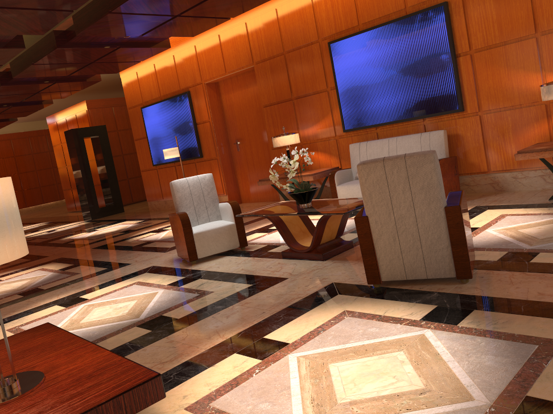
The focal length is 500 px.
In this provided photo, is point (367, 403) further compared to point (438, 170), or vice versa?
point (438, 170)

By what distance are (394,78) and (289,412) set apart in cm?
591

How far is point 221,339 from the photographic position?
11.0ft

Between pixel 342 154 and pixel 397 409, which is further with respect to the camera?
pixel 342 154

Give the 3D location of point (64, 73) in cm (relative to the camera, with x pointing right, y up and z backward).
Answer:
(-421, 265, -986)

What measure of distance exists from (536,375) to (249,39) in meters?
8.09

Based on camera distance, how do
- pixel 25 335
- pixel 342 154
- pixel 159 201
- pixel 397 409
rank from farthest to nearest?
pixel 159 201
pixel 342 154
pixel 25 335
pixel 397 409

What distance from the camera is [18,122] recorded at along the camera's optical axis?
2296 cm

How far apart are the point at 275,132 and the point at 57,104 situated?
45.3ft

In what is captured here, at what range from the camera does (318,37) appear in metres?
8.10

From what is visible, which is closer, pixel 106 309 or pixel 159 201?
pixel 106 309

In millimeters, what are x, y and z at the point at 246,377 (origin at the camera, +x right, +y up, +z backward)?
(-163, -918, -2746)

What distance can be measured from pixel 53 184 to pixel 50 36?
17842 mm

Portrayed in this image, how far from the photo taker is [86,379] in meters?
1.76

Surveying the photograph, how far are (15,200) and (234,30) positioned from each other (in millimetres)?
8295

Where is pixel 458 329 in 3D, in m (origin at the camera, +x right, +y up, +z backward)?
(1.01, -0.68, -2.85)

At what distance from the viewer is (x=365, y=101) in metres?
7.69

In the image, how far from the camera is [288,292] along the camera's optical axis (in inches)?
161

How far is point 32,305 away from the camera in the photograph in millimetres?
5253

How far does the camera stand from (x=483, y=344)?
2.62 metres

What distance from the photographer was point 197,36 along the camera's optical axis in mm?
10172

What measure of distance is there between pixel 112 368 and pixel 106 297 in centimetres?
342

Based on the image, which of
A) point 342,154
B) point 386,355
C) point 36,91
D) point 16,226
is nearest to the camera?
point 16,226
